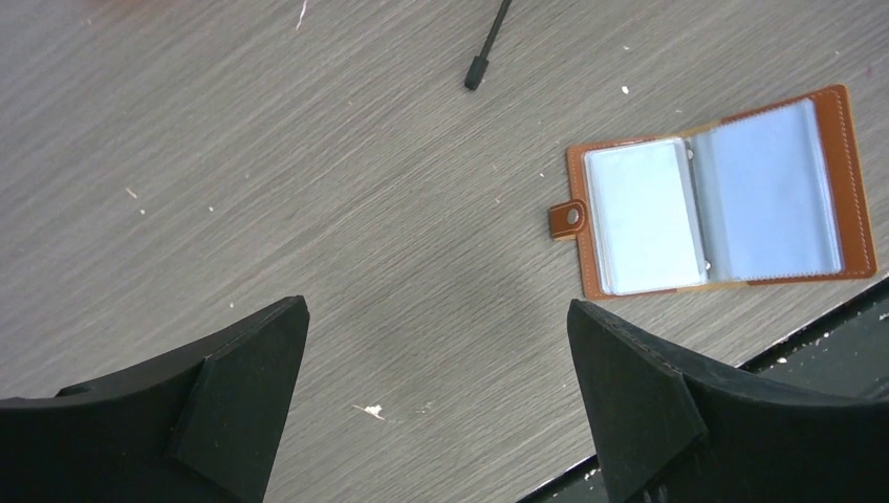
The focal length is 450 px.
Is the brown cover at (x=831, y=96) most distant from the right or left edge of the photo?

Left

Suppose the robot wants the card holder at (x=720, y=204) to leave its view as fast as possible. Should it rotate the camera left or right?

Left

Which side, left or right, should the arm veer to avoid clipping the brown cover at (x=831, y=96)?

Left

